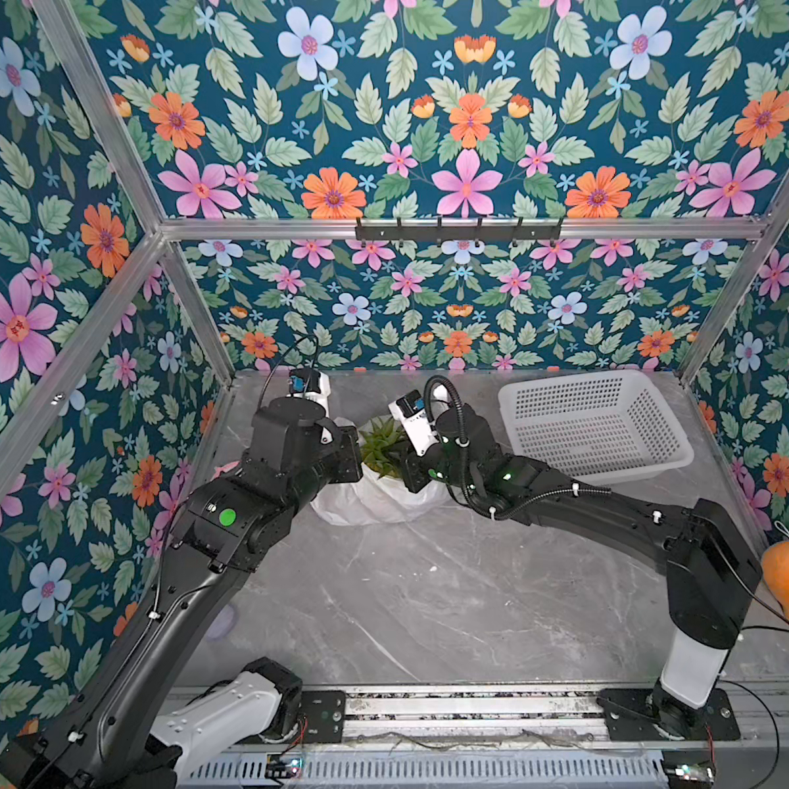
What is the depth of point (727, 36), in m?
0.724
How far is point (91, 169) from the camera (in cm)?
79.2
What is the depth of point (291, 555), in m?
0.931
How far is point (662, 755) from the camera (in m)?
0.722
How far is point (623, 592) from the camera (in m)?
0.880
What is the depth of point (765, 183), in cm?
89.6
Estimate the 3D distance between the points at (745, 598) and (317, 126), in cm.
91.1
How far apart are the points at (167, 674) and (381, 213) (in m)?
0.824
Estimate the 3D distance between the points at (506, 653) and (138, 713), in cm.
58.4
